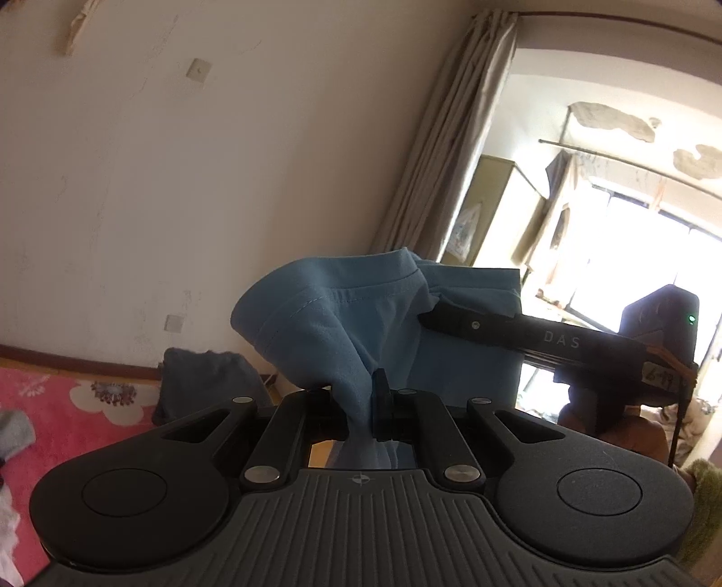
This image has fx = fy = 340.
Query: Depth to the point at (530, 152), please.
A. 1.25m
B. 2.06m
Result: B
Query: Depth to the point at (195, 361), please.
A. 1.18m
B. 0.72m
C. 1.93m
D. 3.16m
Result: B
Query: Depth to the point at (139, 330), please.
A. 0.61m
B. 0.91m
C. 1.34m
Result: C
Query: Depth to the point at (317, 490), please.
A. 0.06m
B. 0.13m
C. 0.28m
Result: A
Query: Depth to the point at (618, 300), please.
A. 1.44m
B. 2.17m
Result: B
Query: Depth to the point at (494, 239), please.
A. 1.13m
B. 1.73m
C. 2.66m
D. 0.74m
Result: B
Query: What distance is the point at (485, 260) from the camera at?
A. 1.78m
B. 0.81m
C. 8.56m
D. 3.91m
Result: A
